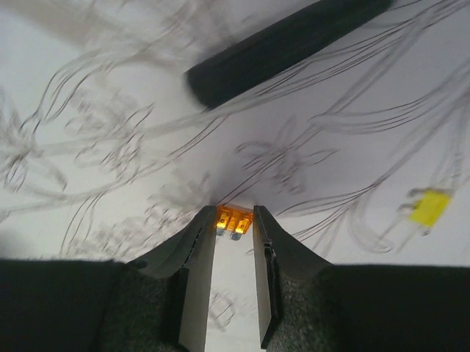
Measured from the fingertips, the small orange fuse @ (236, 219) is 0.6 cm away.
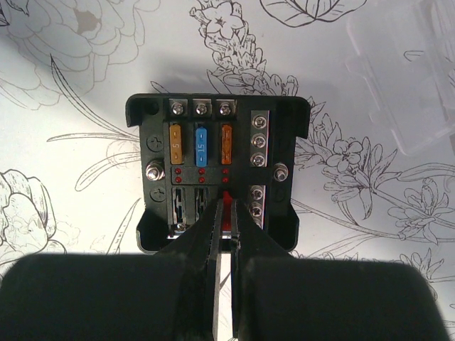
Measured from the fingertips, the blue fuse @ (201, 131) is 4.0 cm away.
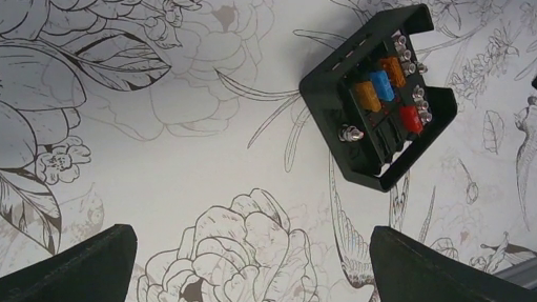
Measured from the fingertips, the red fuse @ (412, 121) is 16.6 cm away.
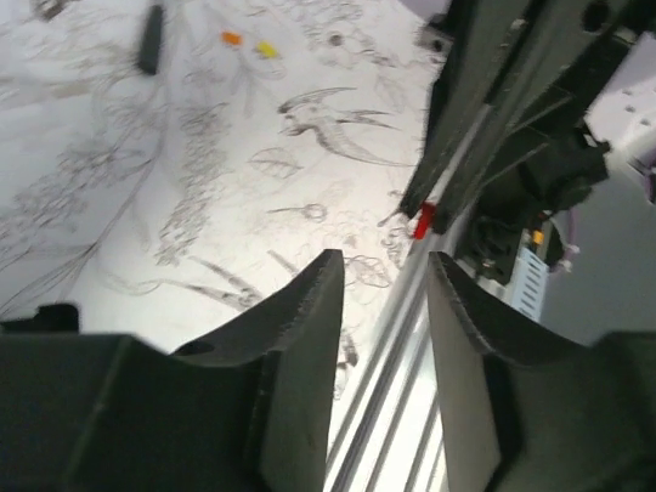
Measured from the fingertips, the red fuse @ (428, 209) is 2.4 cm away.
